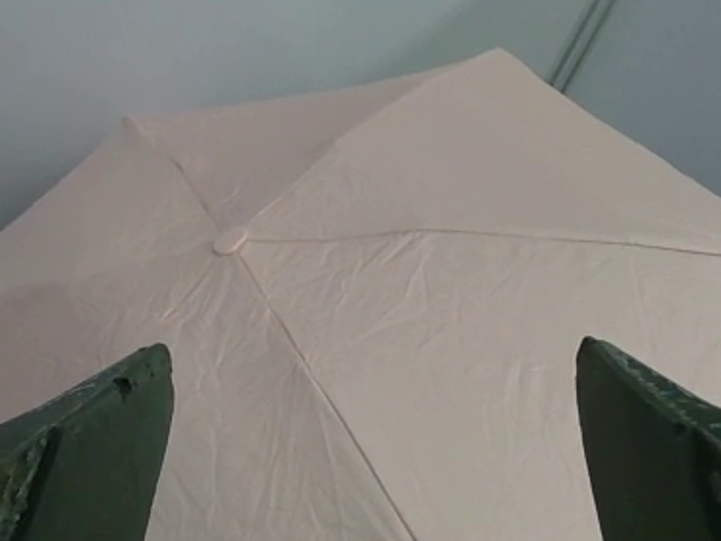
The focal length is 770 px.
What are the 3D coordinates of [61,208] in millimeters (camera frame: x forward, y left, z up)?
(531, 205, 43)

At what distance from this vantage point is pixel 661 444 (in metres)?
0.102

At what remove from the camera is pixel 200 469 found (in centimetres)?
34.0

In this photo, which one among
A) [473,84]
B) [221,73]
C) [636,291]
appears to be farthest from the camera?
[221,73]

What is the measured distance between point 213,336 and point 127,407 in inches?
10.41

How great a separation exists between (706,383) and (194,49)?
2.082ft

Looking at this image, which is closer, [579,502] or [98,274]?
[579,502]

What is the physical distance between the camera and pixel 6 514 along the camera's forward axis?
8.4cm

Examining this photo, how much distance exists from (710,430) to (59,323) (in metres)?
0.388

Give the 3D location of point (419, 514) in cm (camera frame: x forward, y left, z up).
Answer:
(31.4, -2.4, -10.0)

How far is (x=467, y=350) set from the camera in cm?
37.0

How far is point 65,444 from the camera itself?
100 mm

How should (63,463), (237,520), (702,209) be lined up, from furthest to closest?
(702,209)
(237,520)
(63,463)

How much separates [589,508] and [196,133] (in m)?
0.368

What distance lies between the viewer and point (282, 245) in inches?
16.66

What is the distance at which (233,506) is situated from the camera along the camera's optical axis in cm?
32.8

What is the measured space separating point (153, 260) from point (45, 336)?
70 mm

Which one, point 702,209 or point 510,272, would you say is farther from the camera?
point 702,209

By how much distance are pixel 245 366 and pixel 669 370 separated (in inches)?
8.11

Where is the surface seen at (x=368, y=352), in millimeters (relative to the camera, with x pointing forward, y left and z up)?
(368, -4, -39)

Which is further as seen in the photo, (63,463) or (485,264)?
(485,264)

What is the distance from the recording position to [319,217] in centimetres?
43.8

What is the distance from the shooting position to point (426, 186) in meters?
0.460
